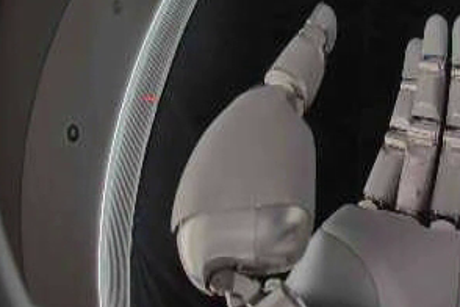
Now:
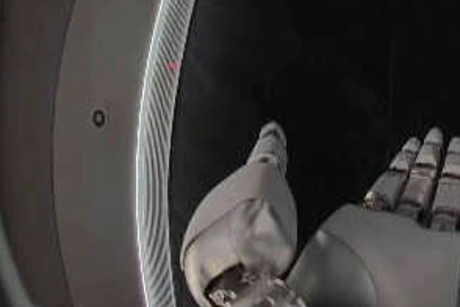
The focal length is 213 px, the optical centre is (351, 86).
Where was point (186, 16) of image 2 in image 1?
[171, 53]
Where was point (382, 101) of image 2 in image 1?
[351, 167]
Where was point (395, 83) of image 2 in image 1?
[363, 153]
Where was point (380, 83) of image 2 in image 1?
[350, 152]
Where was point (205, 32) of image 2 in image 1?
[187, 73]
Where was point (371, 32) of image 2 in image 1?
[344, 103]
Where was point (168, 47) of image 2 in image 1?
[149, 79]
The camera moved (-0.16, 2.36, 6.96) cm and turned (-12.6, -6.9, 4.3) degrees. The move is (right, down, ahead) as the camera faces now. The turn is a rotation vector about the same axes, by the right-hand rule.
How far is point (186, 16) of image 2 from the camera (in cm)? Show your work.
Match in image 1: (171, 53)
Lens distortion: too large to triangulate
Estimated depth ≈ 118.7 cm
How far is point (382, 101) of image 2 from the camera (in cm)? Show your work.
Match in image 1: (351, 167)
Lens distortion: too large to triangulate
Estimated depth ≈ 66.7 cm
